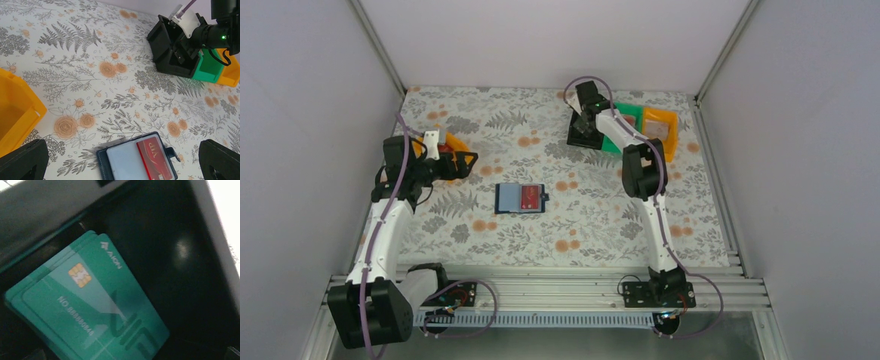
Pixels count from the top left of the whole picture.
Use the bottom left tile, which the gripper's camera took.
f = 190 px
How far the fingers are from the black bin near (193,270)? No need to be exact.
50 mm
